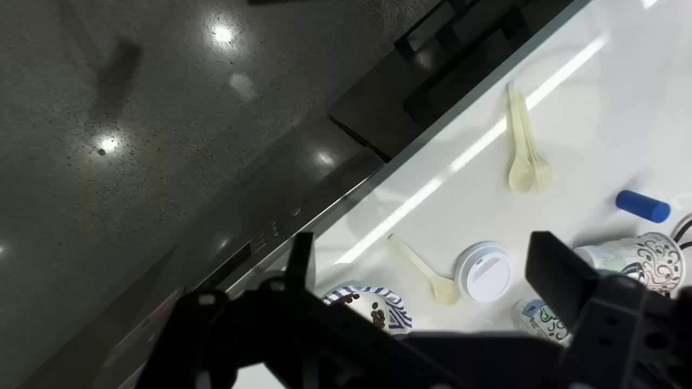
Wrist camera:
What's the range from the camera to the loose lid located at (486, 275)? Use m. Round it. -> It's 0.55 metres away.
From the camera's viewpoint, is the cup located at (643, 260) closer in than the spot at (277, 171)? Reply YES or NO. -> YES.
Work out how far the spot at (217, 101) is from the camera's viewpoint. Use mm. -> 1235 millimetres, roughly.
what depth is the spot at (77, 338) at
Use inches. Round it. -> Approximately 54 inches.
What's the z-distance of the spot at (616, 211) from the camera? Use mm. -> I'd say 590 millimetres.
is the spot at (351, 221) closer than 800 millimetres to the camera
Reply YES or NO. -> YES.
